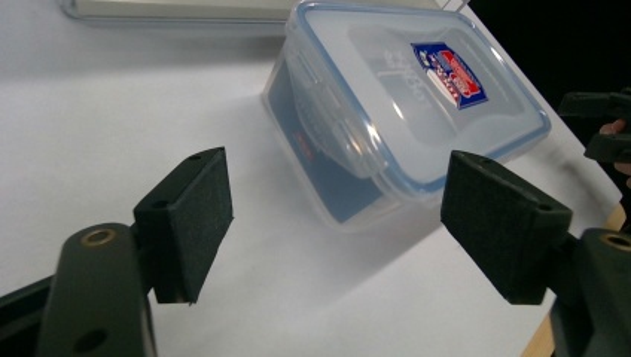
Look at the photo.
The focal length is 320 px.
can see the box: Yes.
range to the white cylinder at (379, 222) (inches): No white cylinder in this image.
